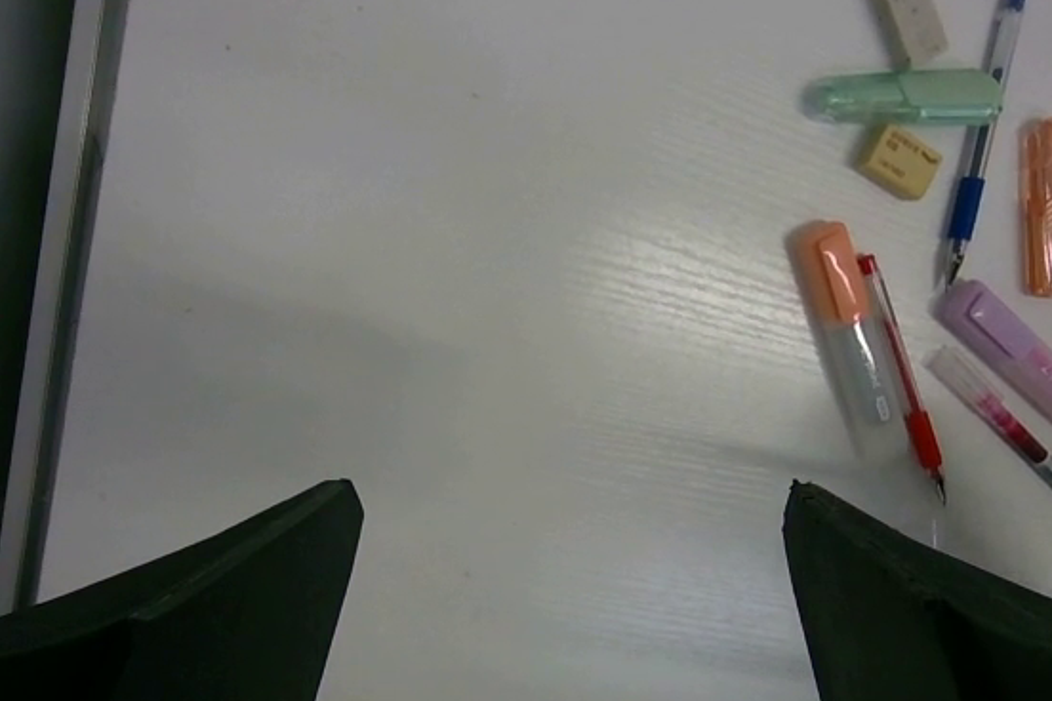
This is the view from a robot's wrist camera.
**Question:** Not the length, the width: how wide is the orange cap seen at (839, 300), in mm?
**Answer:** 24 millimeters

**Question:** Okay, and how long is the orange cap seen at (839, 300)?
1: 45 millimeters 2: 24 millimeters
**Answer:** 1

